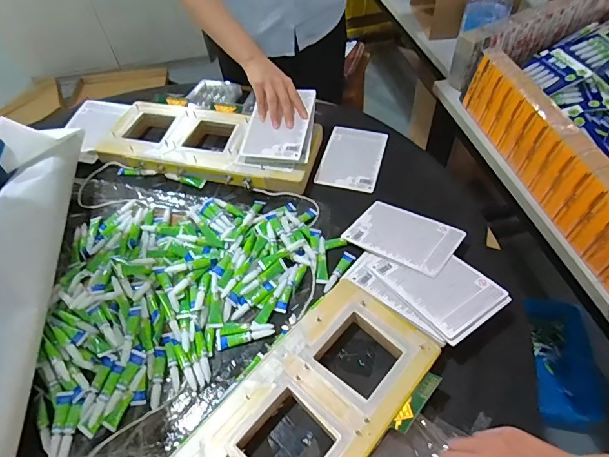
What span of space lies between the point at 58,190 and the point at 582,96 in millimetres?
986

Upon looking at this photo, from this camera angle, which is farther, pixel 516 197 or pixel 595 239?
pixel 516 197

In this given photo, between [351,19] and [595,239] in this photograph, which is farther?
[351,19]

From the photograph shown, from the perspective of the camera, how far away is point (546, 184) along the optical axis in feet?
2.244

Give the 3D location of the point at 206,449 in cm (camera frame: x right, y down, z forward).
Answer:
(-11.2, 25.3, 46.6)

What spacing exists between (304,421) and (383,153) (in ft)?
1.683

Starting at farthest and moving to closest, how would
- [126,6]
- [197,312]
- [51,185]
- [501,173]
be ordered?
[126,6], [501,173], [51,185], [197,312]

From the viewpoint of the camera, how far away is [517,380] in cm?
55.6

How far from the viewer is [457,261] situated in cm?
60.0

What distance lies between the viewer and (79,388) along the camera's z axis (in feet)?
1.789

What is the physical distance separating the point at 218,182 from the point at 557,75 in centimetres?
72.5

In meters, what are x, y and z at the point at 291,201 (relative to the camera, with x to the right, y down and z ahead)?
(-0.024, -0.049, 0.743)

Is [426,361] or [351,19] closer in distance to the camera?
[426,361]

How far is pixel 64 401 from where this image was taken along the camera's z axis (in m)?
0.536

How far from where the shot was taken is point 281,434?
1.669 ft

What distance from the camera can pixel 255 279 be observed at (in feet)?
2.047

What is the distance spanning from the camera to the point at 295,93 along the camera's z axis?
2.550 feet

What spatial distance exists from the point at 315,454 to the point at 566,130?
25.00 inches

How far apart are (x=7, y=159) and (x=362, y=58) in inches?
41.25

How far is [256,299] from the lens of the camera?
2.012 ft

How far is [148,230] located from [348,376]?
1.338ft

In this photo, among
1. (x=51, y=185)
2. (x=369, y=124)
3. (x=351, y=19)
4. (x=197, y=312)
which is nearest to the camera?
(x=197, y=312)

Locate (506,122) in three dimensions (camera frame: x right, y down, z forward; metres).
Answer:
(0.387, -0.202, 0.764)
